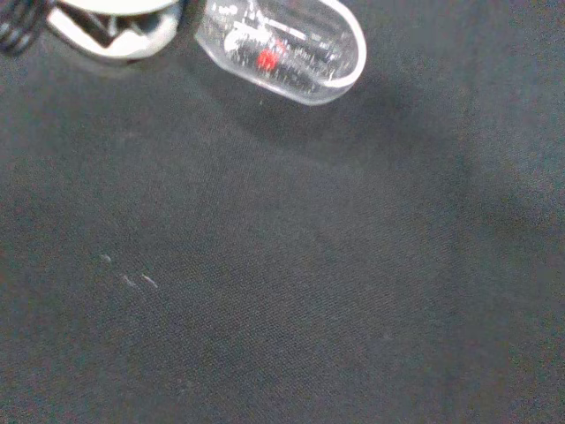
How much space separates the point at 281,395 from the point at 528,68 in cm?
16.3

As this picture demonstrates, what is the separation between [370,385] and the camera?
0.165 m

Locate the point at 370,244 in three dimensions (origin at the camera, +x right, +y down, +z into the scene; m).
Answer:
(0.029, 0.011, 0.182)

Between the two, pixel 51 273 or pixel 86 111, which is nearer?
pixel 51 273

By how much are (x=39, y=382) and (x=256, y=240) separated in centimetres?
7.4

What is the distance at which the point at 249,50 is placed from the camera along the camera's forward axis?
193 mm

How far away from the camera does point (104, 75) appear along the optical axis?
189 mm

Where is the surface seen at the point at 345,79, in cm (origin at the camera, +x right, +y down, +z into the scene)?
(2.2, -4.8, 19.5)

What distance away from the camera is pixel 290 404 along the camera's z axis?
0.160 m

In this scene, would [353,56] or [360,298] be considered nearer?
[360,298]

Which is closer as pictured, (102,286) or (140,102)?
(102,286)

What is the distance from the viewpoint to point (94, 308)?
0.160 meters

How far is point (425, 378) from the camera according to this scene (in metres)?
0.169

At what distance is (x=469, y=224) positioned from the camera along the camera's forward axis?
7.52 inches

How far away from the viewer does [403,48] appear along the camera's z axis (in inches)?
8.47

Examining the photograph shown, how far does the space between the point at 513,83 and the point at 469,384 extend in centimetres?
12.1

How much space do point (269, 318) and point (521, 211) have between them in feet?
0.330

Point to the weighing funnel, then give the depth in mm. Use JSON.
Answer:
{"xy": [291, 49], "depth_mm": 195}
